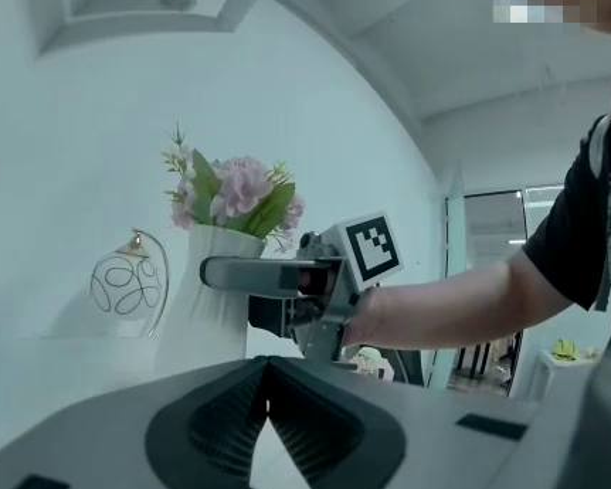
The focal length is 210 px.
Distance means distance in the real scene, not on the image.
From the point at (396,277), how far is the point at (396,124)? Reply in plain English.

Roughly 1.19 m in a straight line.

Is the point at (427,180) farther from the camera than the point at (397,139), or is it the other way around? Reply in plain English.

Looks like the point at (427,180).

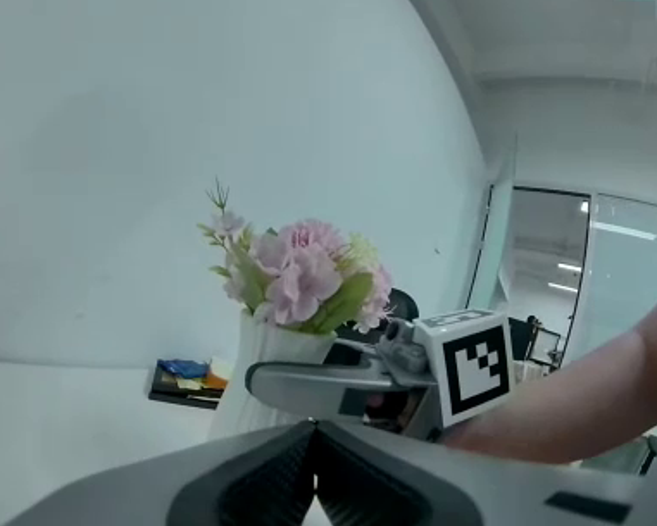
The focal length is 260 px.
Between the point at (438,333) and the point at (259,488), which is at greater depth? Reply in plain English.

The point at (438,333) is further away.

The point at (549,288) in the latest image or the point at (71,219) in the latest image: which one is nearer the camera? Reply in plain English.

Should be the point at (71,219) in the latest image.

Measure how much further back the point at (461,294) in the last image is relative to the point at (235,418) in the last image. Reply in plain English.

Something like 1.96 m.

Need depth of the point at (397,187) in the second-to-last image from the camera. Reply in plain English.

Around 1.45 m.

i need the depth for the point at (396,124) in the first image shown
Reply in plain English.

The point at (396,124) in the first image shown sits about 1.58 m away.

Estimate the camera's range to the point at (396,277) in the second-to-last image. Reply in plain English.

The camera is 1.38 m from the point at (396,277) in the second-to-last image.

